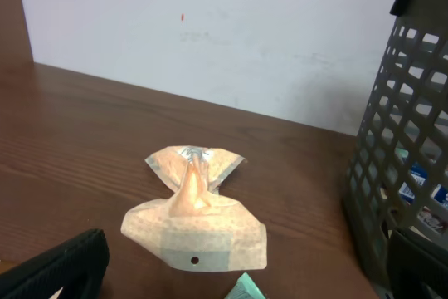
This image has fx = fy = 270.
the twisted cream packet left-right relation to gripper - Left.
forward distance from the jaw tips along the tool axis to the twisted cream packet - 129 millimeters.
